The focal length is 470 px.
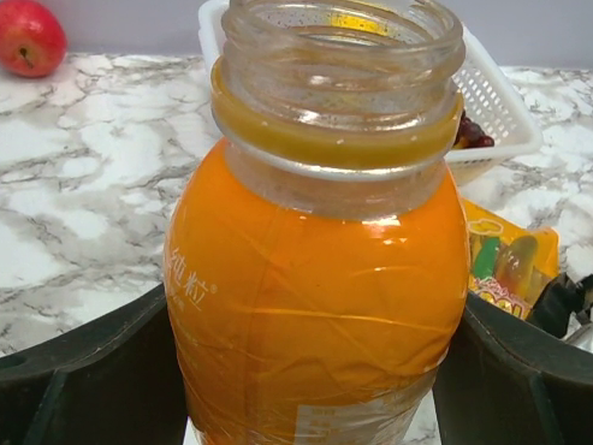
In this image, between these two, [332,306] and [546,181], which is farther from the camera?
[546,181]

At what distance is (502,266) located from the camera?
1.397 feet

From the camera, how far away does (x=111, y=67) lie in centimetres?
59.4

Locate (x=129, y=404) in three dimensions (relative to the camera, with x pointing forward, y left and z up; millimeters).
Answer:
(94, 32, -35)

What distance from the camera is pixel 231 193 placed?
78 mm

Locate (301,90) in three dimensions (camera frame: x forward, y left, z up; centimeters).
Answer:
(6.4, -0.1, 1.8)

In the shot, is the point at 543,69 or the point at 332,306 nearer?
the point at 332,306

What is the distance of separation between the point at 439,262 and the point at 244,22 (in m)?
0.051

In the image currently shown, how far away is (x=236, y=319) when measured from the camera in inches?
3.09

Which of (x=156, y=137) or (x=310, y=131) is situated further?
(x=156, y=137)

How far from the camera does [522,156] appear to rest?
2.096 feet

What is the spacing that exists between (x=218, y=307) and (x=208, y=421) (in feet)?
0.127

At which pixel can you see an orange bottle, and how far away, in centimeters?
(320,283), 7.4 centimeters

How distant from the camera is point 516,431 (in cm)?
6.8

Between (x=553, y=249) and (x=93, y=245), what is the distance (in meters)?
0.459

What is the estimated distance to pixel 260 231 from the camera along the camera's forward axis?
0.245 feet

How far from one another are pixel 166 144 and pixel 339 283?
0.499m

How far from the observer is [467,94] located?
23.25 inches
